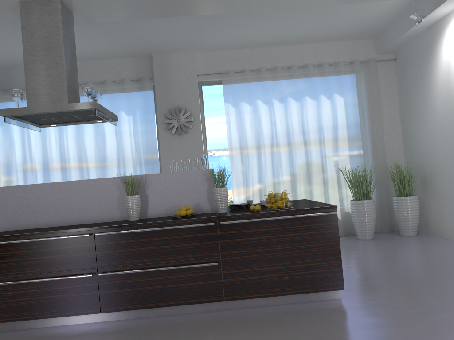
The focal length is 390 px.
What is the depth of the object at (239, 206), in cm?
423.9
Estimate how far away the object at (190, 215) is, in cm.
377.8
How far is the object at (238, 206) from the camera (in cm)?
423.9
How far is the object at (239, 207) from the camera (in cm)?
423.9
